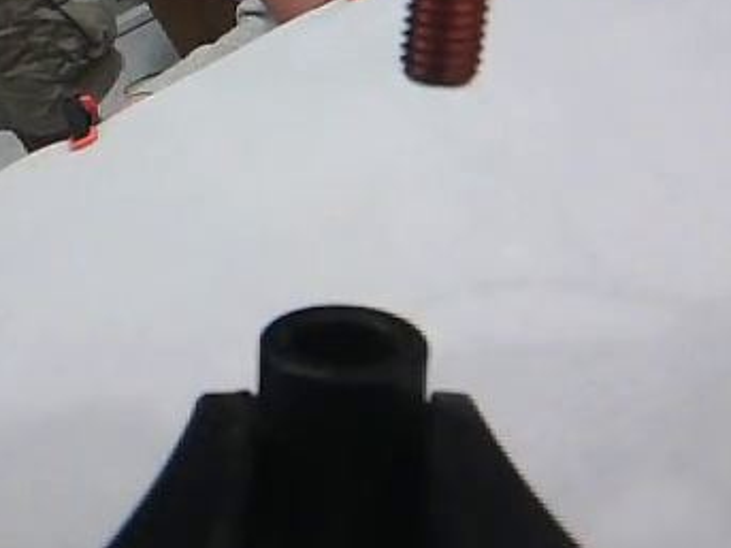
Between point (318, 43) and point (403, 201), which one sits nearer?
point (403, 201)

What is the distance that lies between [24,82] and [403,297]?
0.661 m

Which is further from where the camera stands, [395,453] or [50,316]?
[50,316]

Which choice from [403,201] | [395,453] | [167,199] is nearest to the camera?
[395,453]

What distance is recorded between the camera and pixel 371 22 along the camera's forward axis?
23.92 inches

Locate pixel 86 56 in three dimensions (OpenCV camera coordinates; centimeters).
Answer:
(-26.2, -20.4, 96.2)

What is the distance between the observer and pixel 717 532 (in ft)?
0.960

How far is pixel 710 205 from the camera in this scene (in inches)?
15.17

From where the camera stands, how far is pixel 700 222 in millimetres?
381

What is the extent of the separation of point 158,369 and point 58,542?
0.082m

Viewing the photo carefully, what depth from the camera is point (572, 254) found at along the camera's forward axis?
394 mm

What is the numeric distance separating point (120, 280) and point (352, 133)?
0.135m

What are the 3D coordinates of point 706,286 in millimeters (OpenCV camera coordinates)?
(114, 4, 358)

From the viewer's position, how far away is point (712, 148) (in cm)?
40.9

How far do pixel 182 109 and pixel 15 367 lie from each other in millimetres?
204

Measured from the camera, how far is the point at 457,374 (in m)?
0.371

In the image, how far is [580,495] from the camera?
0.317 meters

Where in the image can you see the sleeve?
[342,495]
